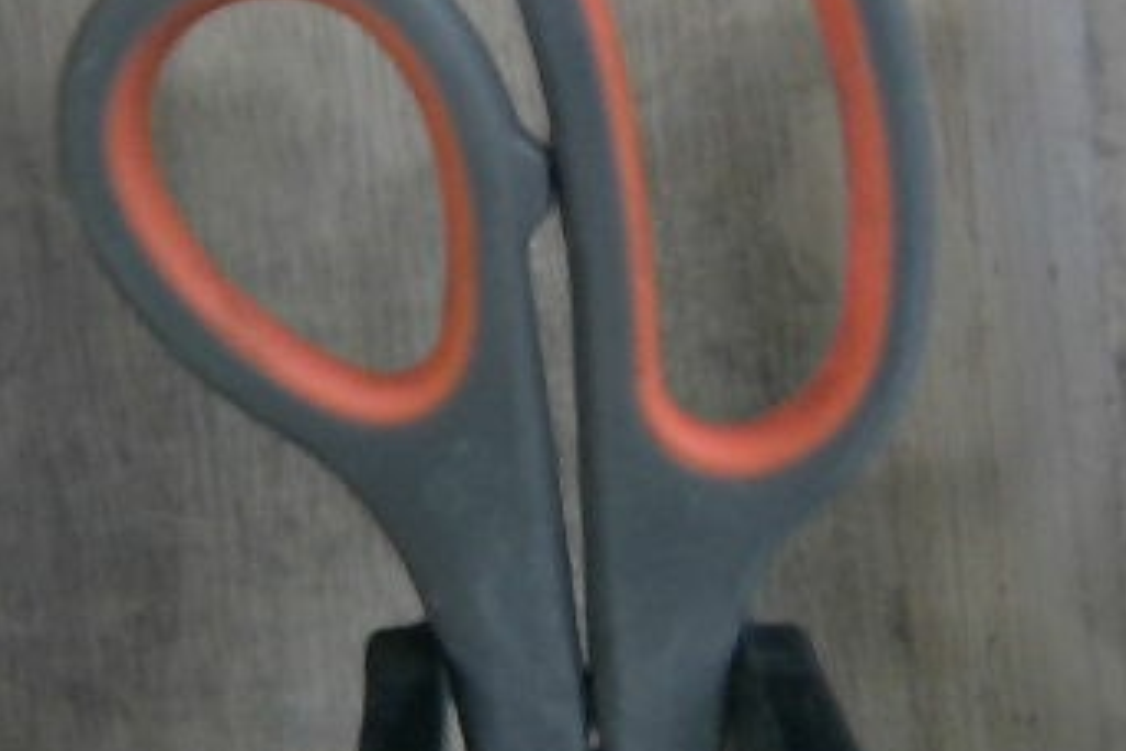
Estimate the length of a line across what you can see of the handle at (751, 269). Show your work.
True size ≈ 3.5 cm
Edge pixels: (575, 293), (931, 246)
Apparent size = √((931 - 575)² + (293 - 246)²) = 359 px
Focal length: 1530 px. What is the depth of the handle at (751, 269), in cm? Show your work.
Depth = focal length × true size / apparent size = 1530 × 3.5 / 359 = 14.9 cm
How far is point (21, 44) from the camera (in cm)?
20.2
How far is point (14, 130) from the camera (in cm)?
20.3
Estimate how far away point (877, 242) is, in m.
0.148
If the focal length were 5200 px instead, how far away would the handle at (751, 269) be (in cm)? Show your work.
Depth = focal length × true size / apparent size = 5200 × 3.5 / 359 = 50.7 cm
